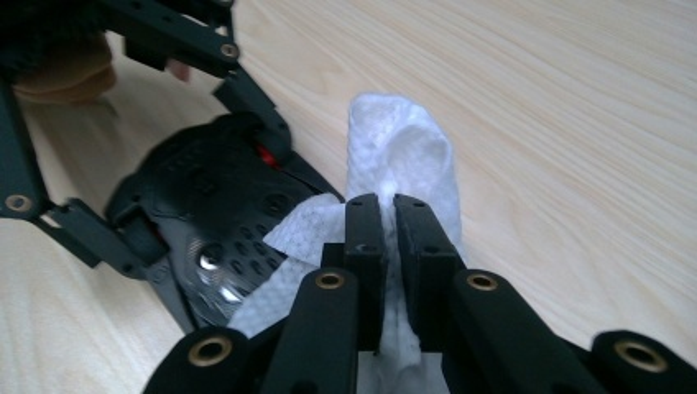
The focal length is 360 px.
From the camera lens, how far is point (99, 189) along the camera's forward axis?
0.173 meters

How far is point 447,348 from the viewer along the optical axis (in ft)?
0.226

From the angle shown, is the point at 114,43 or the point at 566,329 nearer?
the point at 566,329

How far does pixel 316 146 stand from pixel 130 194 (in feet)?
0.295

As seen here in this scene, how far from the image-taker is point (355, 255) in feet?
0.228

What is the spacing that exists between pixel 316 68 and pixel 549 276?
0.576 feet

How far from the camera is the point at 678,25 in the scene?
0.263 meters

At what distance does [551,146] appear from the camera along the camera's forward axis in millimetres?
193

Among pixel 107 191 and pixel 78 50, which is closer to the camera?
pixel 78 50

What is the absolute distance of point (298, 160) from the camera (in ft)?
0.482

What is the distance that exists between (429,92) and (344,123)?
0.059 m

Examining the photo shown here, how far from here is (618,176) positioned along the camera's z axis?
182mm

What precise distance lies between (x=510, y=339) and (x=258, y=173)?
0.353ft

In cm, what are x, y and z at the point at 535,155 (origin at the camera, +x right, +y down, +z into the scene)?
(9.9, -2.2, 18.9)

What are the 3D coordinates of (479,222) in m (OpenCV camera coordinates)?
(0.061, 0.012, 0.165)

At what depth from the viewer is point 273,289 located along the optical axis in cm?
9.0

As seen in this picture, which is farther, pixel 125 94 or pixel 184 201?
pixel 125 94
